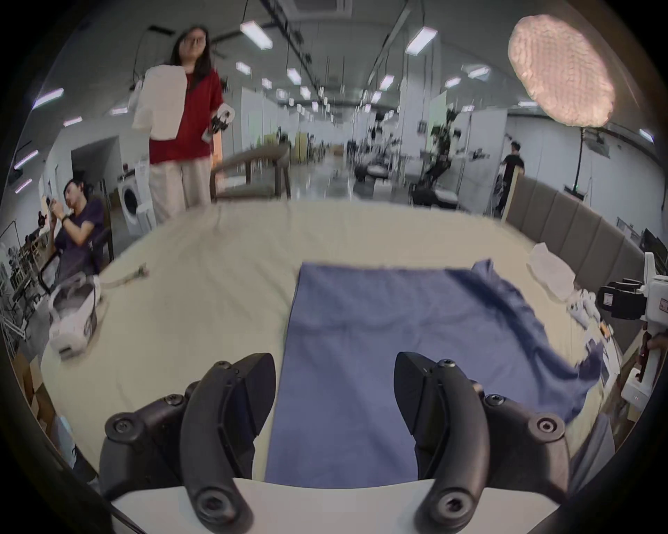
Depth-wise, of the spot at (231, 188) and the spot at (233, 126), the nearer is the spot at (231, 188).
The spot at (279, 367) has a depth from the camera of 25.3 centimeters.
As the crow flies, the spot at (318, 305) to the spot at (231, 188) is 145.7 centimeters.
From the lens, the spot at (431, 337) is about 30.5 centimeters away.
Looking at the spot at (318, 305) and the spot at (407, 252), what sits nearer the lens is the spot at (318, 305).
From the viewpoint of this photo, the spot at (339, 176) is 438.9 centimeters away.
